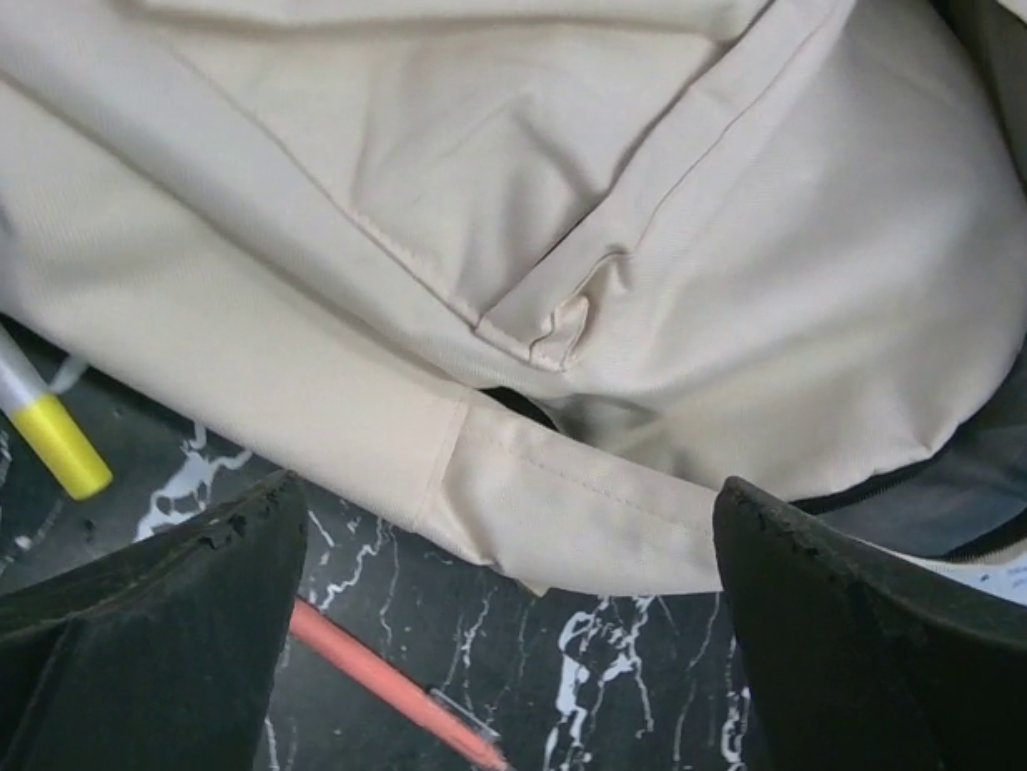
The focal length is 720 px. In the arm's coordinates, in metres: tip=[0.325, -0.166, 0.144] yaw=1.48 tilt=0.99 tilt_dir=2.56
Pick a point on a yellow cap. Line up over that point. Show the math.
Yellow cap: pixel (45, 423)
Spot straight below the gripper: (368, 459)
Gap right in the image ≈ -0.075 m
Gap up in the image ≈ 0.010 m
Image right, in the arm's axes = (cos(yaw), sin(yaw)) = (cos(1.48), sin(1.48)) = (0.091, 0.996)
Image up, in the arm's axes = (-sin(yaw), cos(yaw)) = (-0.996, 0.091)
Move = gap right * image right + gap up * image up = -0.075 * (0.091, 0.996) + 0.010 * (-0.996, 0.091) = (-0.017, -0.074) m
New position = tip + move = (0.325, -0.166) + (-0.017, -0.074) = (0.308, -0.240) m
Distance to move = sqrt((-0.017)^2 + (-0.074)^2) = 0.076 m
Lined up before moving (within 0.02 m)? 0.076 >= 0.02, so no
